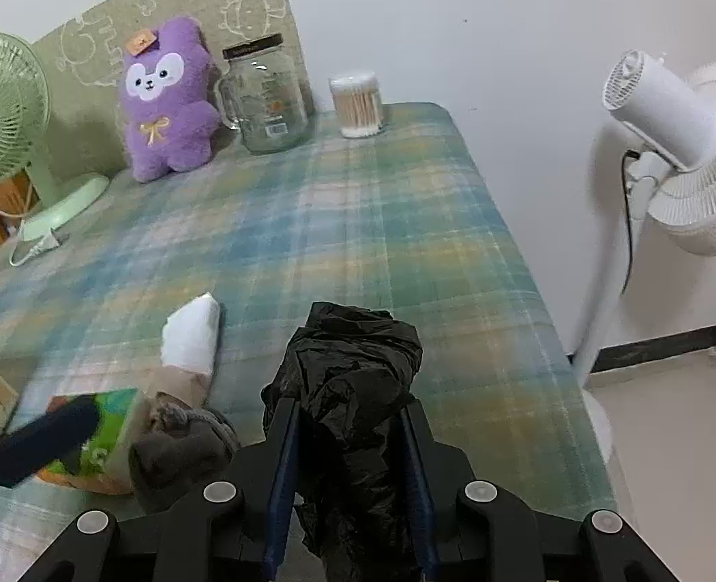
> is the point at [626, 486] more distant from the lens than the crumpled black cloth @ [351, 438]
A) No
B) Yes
B
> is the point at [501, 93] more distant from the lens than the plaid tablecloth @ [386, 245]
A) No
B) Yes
B
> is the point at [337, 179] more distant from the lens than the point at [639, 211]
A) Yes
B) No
B
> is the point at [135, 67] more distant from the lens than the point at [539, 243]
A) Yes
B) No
B
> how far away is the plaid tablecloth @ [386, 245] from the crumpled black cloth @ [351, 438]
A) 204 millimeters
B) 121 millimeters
A
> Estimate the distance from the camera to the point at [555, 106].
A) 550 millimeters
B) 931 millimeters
A
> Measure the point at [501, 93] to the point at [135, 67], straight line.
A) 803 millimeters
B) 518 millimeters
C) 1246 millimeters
B
